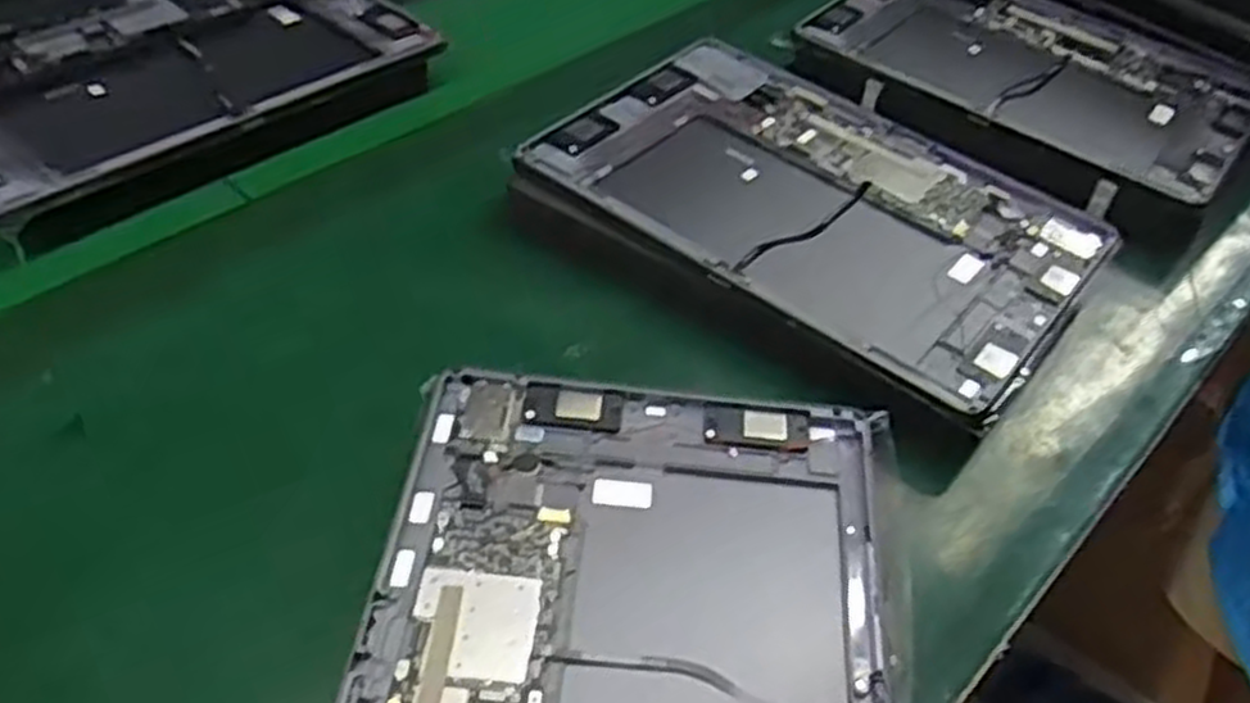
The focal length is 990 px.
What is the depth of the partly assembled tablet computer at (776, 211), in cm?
47.5
